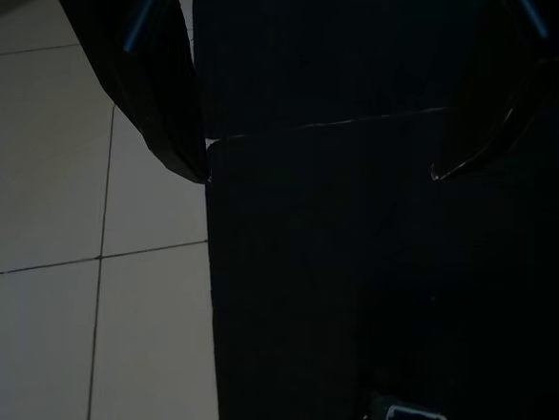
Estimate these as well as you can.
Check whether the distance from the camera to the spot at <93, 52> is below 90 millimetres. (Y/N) Y
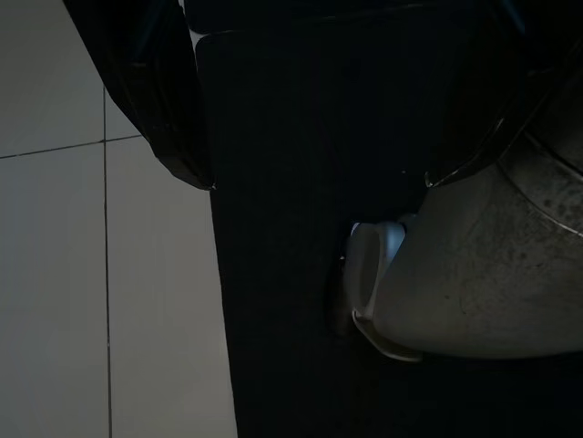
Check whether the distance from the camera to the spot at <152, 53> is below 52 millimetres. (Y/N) N
